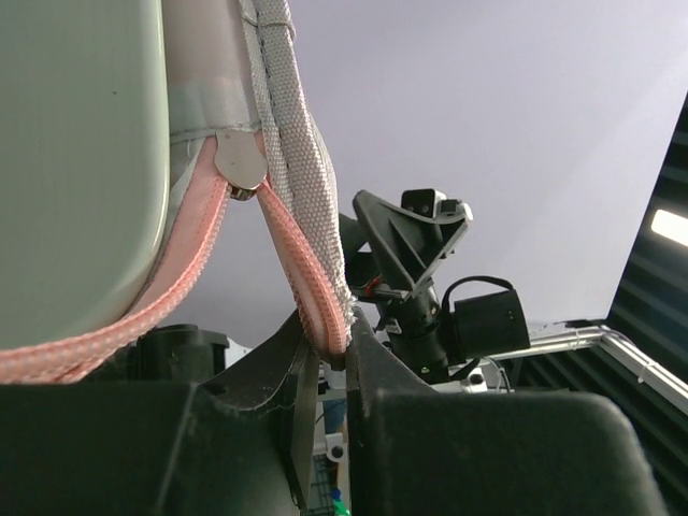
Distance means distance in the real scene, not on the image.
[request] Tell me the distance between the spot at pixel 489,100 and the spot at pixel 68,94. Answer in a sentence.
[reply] The straight-line distance between the spot at pixel 489,100 and the spot at pixel 68,94 is 0.693 meters.
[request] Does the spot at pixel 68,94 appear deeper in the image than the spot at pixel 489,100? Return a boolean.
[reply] false
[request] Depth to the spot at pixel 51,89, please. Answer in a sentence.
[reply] The spot at pixel 51,89 sits 0.093 meters from the camera.
